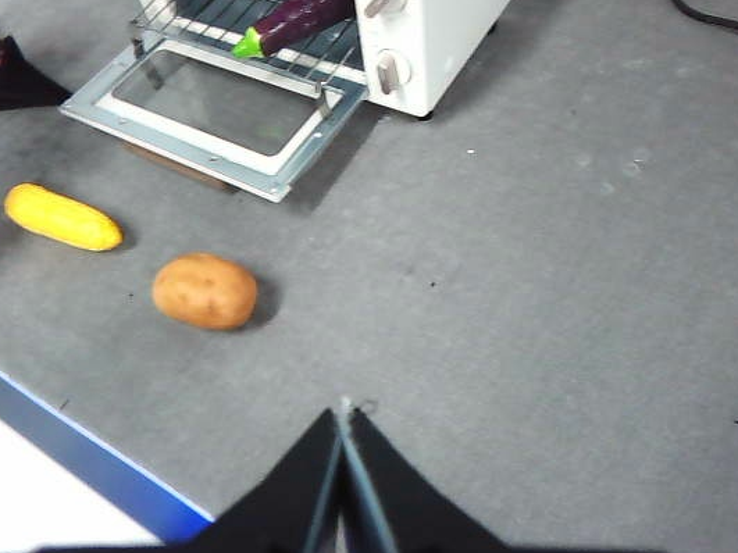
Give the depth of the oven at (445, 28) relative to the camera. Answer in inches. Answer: 22.0 inches or so.
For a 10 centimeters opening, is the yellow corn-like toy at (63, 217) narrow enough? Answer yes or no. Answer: Yes.
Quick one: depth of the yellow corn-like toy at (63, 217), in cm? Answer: Close to 59.5 centimeters.
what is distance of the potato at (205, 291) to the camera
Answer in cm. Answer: Roughly 50.9 centimeters from the viewpoint.
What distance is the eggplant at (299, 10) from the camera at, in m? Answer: I'd estimate 0.582 meters.
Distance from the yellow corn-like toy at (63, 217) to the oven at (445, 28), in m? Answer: Close to 0.393 meters.
